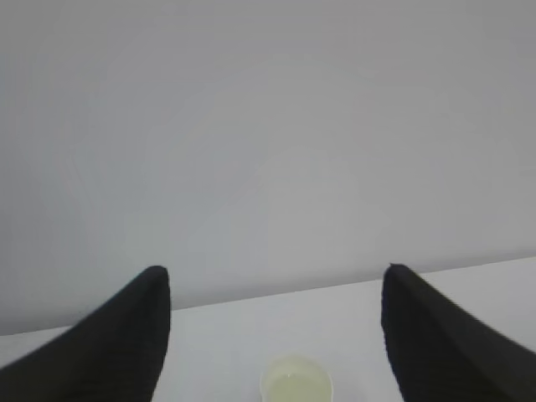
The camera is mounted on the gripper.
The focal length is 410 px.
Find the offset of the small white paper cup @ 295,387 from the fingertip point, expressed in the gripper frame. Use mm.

Right: 22 mm; down: 243 mm; forward: 196 mm

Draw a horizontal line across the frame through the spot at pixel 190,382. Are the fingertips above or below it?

Above

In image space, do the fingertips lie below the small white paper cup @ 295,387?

No

